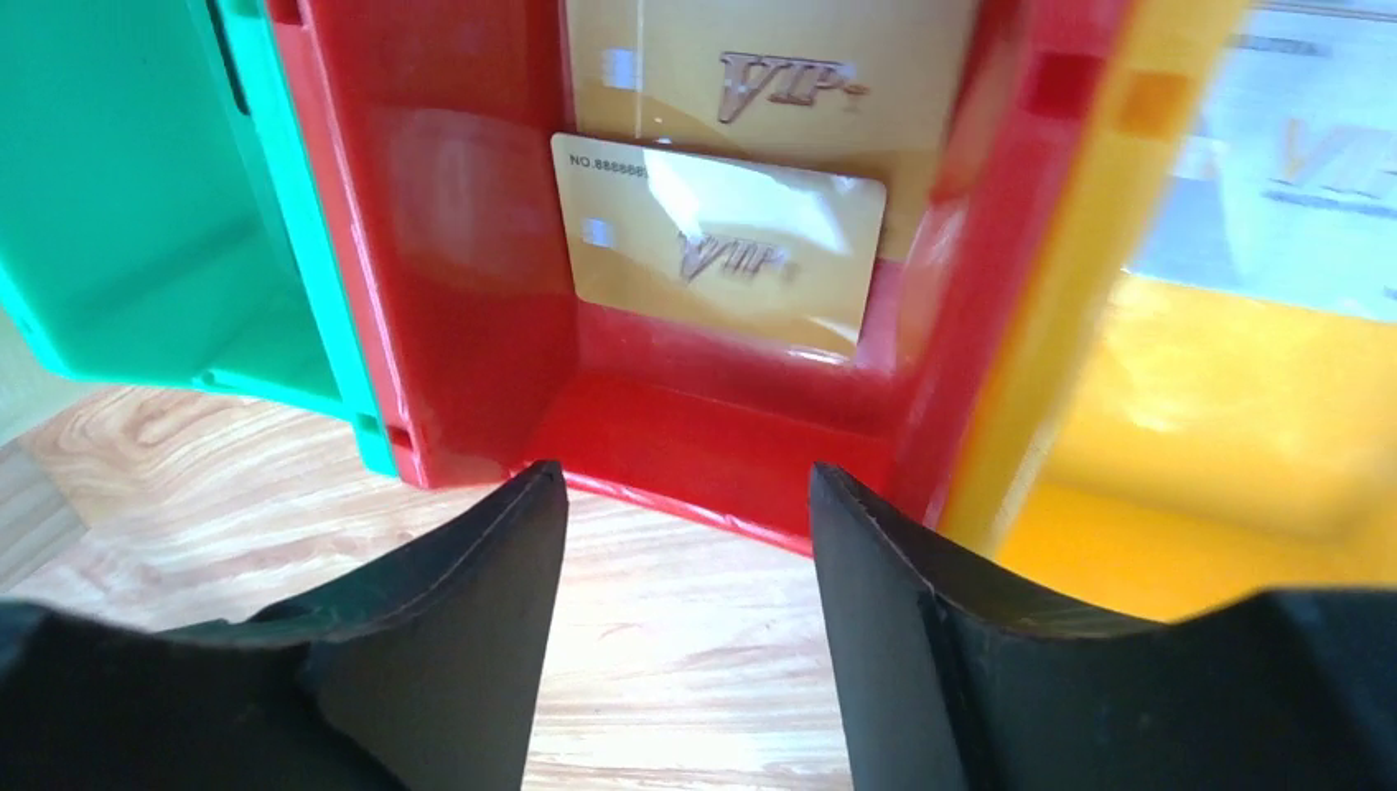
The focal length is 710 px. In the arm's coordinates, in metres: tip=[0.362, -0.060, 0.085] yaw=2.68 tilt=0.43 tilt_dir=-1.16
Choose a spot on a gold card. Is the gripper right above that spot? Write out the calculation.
Gold card: pixel (725, 246)
Where the gripper would land: (748, 331)
Offset right in the picture ≈ -0.007 m
Offset up in the picture ≈ 0.027 m
Picture right, in the arm's axes = (cos(yaw), sin(yaw)) = (cos(2.68), sin(2.68)) = (-0.895, 0.445)
Picture up, in the arm's axes = (-sin(yaw), cos(yaw)) = (-0.445, -0.895)
Move = offset right * picture right + offset up * picture up = -0.007 * (-0.895, 0.445) + 0.027 * (-0.445, -0.895) = (-0.006, -0.027) m
Goal = tip + move = (0.362, -0.060) + (-0.006, -0.027) = (0.356, -0.087) m
Length of the move = sqrt((-0.006)^2 + (-0.027)^2) = 0.028 m
Lined up (within 0.02 m)? 0.028 >= 0.02, so no
